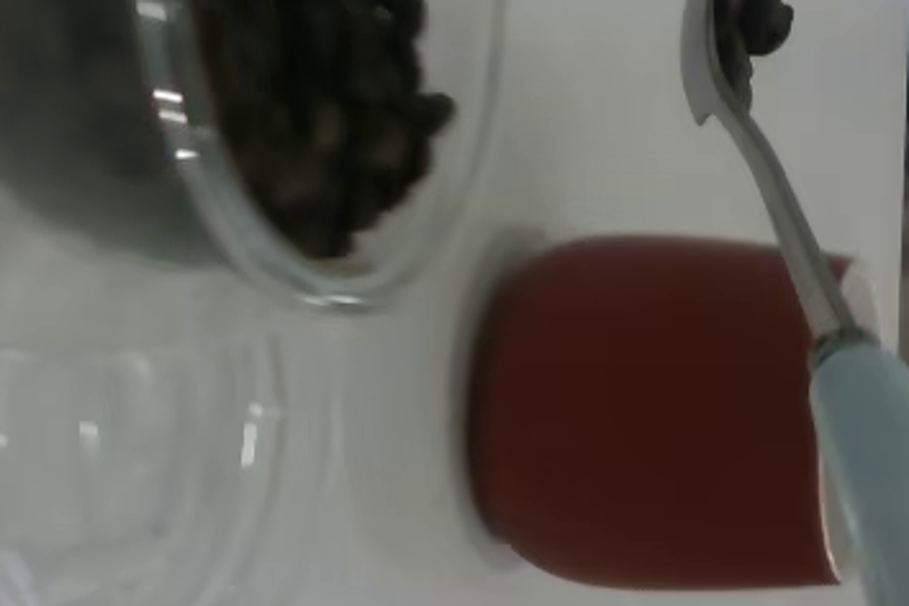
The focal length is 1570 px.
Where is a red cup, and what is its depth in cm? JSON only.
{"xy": [640, 430], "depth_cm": 36.9}
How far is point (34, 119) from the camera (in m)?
0.16
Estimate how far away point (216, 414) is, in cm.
29.6
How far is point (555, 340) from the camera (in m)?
0.38
